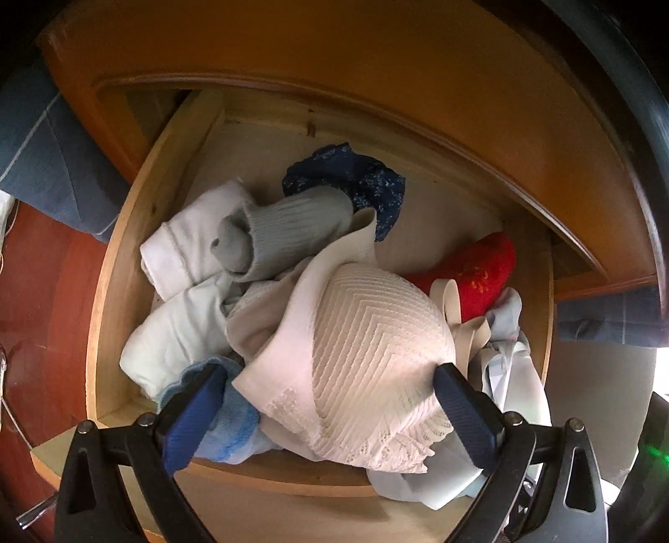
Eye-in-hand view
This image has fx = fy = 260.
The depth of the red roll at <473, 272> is 0.18 m.
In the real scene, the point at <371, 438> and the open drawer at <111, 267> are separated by 0.17 m, point to point.
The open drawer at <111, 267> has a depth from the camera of 0.11 m.
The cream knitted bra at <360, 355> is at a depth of 0.09 m.
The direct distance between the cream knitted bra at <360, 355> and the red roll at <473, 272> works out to 0.14 m.
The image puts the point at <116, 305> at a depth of 0.12 m.
